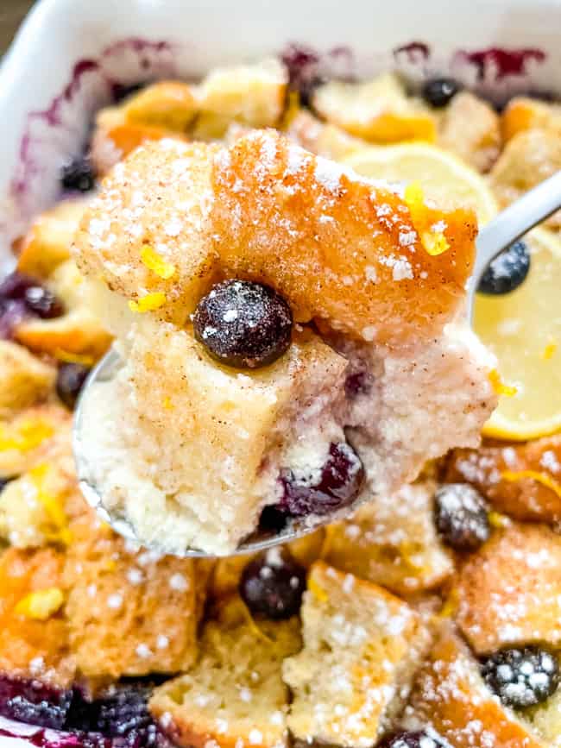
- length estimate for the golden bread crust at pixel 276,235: 6 centimetres
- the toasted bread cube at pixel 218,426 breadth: 4 centimetres
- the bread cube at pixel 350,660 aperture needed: 3 centimetres
